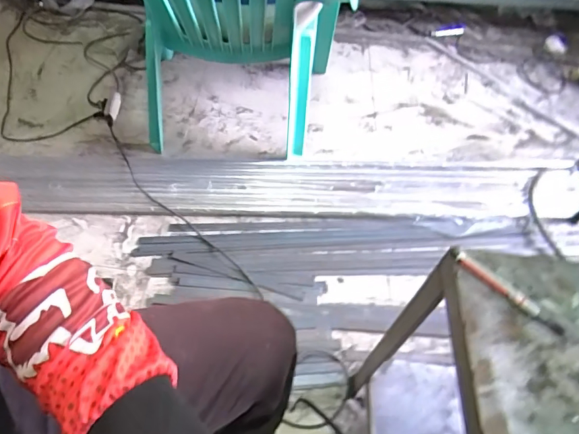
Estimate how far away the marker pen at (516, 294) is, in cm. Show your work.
Opposite edges: (453, 252), (565, 335)
Real span parallel to the image plane ≈ 15.3 cm
Span in the image = √((565 − 453)² + (335 − 252)²) = 139 px
Focal length ≈ 440 px
Depth = focal length × real span ÷ span in the image = 440 × 15.3 ÷ 139 = 48.4 cm
